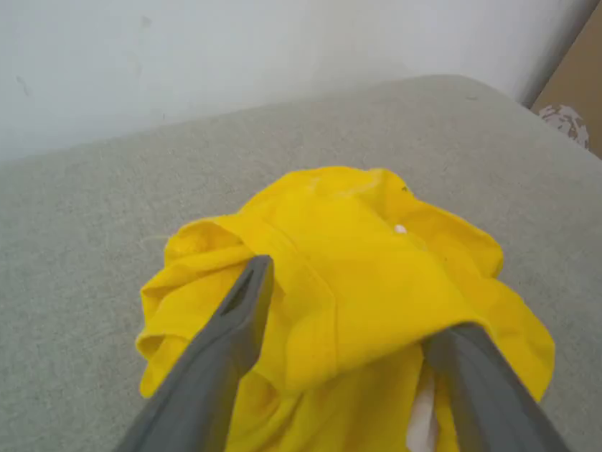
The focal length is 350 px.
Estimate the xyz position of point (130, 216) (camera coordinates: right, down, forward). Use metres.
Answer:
(-0.110, -0.006, 0.250)

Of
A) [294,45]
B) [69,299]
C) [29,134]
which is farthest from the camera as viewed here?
[294,45]

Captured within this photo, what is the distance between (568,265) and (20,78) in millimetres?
518

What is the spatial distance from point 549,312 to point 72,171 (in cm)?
36.0

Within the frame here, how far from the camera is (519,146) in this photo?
0.378 metres

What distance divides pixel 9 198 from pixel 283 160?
0.189m

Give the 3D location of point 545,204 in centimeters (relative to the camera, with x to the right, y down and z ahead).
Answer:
(23.2, -2.0, 30.7)

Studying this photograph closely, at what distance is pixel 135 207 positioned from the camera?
0.257 m

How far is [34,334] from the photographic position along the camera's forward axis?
7.54 inches

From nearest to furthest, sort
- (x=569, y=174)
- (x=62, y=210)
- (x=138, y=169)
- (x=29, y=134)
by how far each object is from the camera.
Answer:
(x=62, y=210)
(x=138, y=169)
(x=569, y=174)
(x=29, y=134)

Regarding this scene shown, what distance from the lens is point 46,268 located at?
21.8cm

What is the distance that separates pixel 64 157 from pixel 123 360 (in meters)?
0.191

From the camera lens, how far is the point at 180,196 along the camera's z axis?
0.875ft

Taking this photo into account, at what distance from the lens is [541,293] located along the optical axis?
235 mm

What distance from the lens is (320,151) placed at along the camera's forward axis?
12.61 inches

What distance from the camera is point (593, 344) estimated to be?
0.214 m

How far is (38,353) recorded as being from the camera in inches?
7.30

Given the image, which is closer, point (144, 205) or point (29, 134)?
point (144, 205)

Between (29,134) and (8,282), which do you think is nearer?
(8,282)

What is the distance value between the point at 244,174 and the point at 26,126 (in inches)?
10.46

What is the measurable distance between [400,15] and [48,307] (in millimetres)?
522

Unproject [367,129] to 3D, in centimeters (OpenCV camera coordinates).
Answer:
(6.8, -9.9, 35.9)

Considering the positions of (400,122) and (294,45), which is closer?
(400,122)
